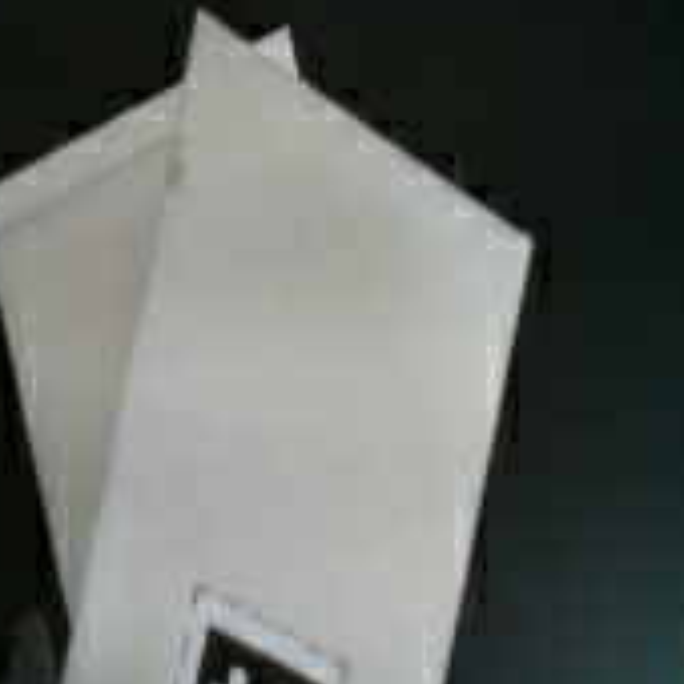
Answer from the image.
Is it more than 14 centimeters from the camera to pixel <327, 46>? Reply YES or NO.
YES
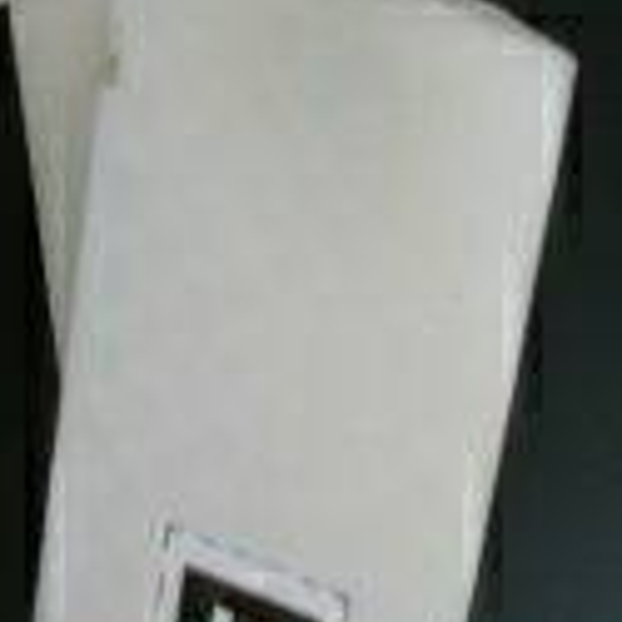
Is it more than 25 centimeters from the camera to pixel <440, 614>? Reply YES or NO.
NO
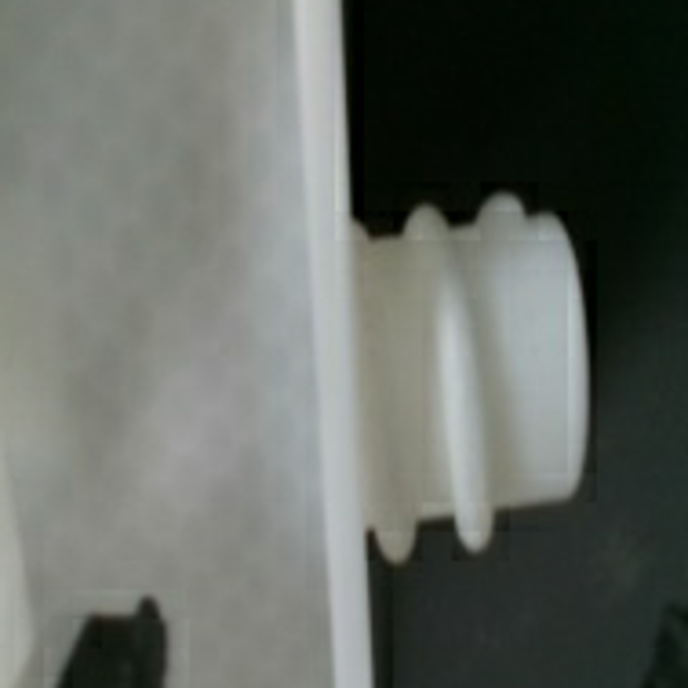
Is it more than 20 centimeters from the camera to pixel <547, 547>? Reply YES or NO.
NO
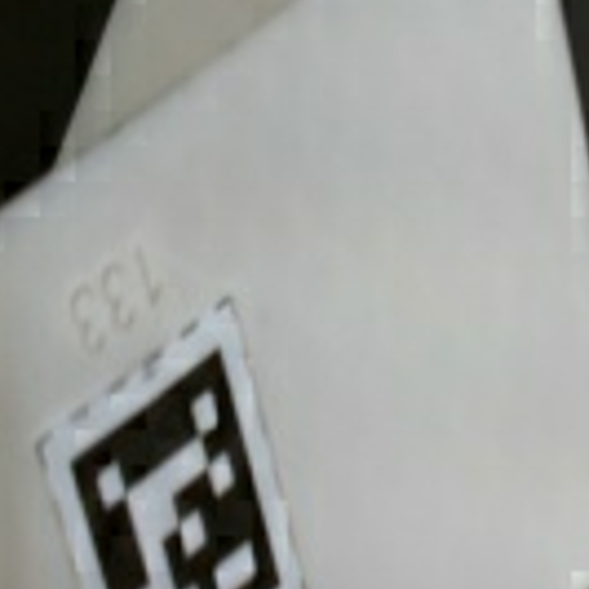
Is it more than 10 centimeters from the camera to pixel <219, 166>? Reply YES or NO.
NO
